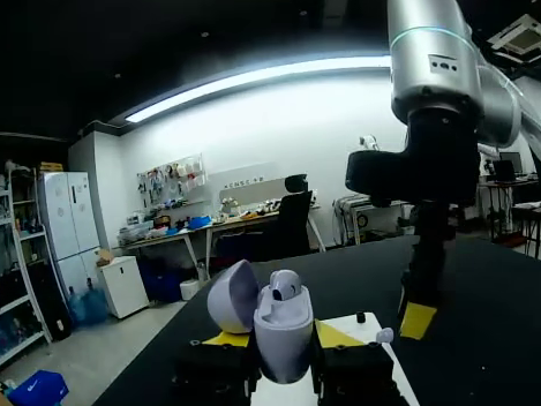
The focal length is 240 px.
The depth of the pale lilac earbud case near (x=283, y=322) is 0.09 m.
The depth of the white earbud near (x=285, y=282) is 0.10 m.
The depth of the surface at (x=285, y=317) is 0.09 m.
